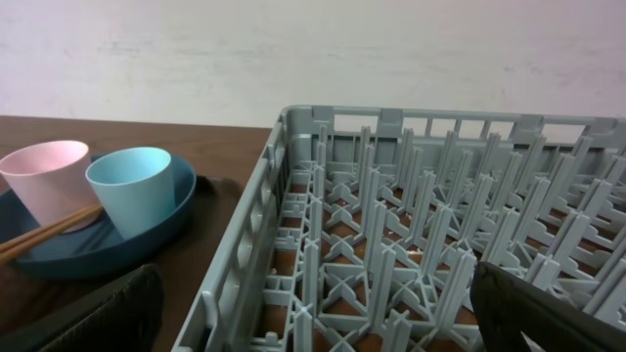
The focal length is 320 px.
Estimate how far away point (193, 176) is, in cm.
36.9
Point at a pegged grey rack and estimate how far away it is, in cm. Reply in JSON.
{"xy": [392, 223], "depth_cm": 36.2}
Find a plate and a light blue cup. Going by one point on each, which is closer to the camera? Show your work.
Plate: at (90, 252), depth ≈ 26.8 cm
Light blue cup: at (122, 171), depth ≈ 33.1 cm
Depths: 26.8 < 33.1
Closer to the camera: plate
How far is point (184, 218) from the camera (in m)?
0.35
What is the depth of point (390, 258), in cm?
22.2
